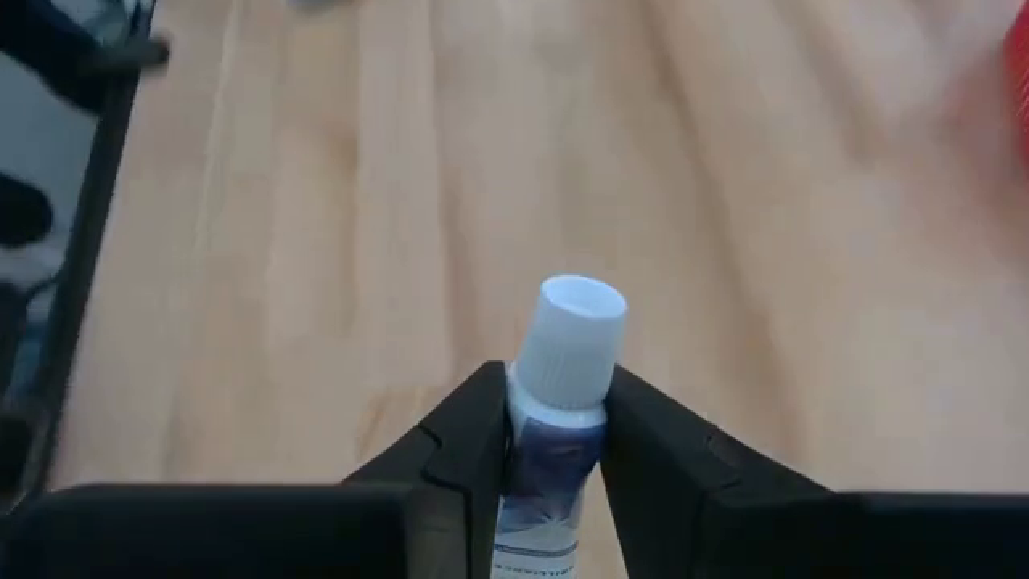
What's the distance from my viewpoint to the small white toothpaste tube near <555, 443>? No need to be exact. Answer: That's 9 centimetres.
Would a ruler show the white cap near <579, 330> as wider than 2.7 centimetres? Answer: No
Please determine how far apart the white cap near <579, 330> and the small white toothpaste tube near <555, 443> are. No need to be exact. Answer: About 2 centimetres.
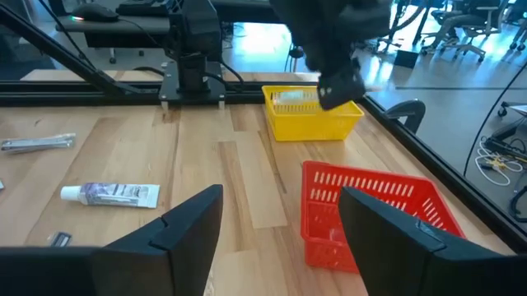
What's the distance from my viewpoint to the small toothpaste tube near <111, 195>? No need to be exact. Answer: That's 30 centimetres.
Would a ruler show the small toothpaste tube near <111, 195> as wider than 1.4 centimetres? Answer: Yes
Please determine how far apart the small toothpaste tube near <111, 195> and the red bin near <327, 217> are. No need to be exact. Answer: About 25 centimetres.
